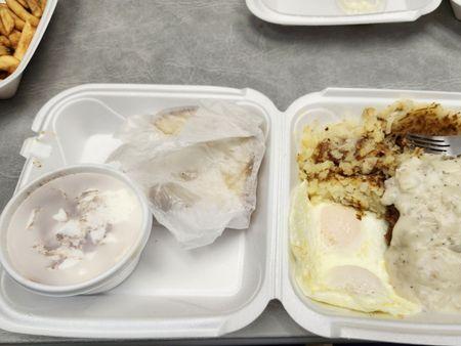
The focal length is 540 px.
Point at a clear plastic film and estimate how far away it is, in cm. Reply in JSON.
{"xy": [196, 167], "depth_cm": 43.9}
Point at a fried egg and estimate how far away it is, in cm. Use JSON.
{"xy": [342, 257], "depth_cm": 40.9}
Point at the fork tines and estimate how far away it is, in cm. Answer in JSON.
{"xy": [429, 142], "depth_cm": 43.9}
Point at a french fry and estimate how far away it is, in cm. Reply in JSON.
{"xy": [24, 41], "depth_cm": 51.0}
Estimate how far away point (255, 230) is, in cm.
43.4
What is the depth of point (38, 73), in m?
0.542
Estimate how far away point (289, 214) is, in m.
0.414
